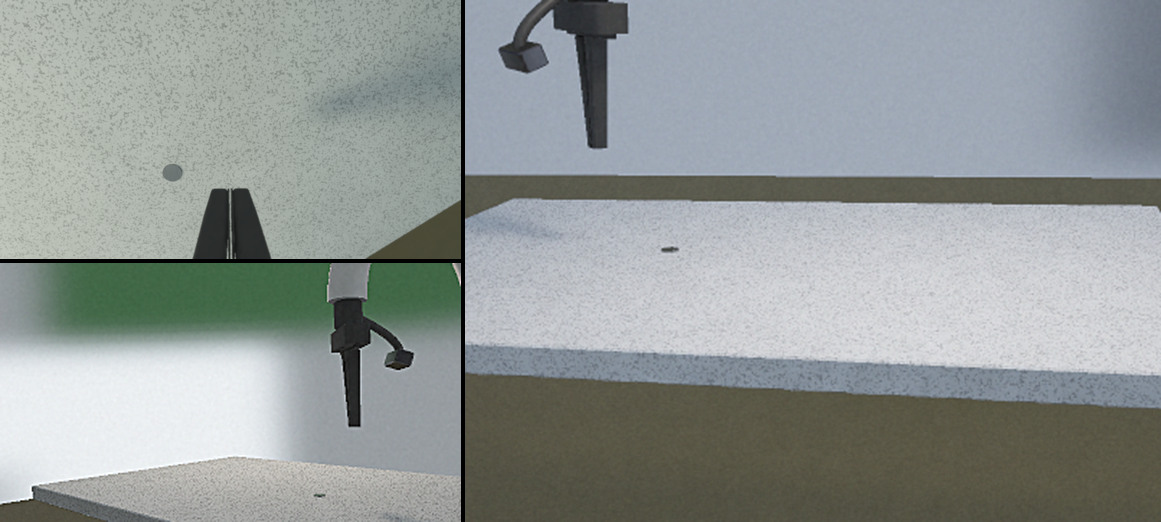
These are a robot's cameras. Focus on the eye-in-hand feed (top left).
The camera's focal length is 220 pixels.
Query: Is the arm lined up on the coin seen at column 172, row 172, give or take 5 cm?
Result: nope
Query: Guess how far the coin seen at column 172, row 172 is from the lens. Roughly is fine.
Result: 24 cm
